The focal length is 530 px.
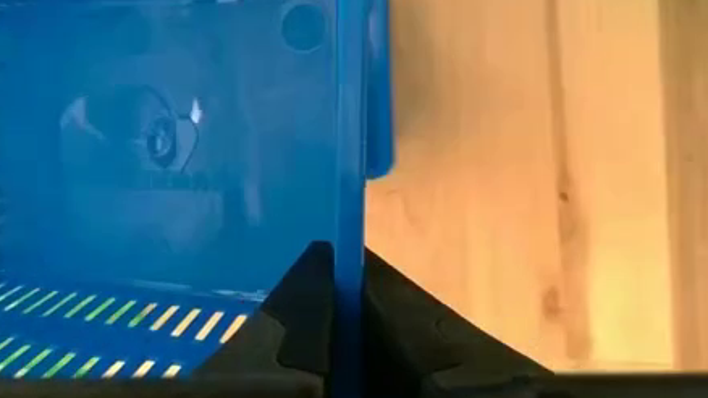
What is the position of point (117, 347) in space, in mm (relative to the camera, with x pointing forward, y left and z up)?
(180, 84, -53)

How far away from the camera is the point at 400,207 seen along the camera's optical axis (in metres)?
0.314

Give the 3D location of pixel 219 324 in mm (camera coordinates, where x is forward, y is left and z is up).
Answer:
(196, 51, -47)

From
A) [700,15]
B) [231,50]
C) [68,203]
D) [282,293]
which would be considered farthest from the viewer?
[700,15]

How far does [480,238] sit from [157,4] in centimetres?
20.7

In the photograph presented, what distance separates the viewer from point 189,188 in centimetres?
21.1

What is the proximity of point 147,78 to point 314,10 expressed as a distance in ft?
0.248

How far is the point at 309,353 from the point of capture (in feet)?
0.202

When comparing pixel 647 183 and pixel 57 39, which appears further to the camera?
pixel 647 183

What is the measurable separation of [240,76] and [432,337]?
0.157 m

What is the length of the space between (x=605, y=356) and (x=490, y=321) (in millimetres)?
59

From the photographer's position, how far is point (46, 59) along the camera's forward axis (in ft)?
0.707

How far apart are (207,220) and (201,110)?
0.045m

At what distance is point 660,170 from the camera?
0.271 metres

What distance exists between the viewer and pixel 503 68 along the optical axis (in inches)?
11.25

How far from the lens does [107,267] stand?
224 millimetres

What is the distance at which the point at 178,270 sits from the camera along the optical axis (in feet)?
0.714

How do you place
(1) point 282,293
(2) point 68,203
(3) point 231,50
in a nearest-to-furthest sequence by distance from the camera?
(1) point 282,293 → (3) point 231,50 → (2) point 68,203

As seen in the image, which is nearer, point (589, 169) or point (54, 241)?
point (54, 241)

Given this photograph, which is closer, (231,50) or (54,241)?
(231,50)

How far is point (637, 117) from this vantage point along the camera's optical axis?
10.65 inches

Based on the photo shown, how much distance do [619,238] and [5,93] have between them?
30.7 cm

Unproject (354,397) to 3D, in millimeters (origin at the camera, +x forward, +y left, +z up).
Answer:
(88, 0, -32)
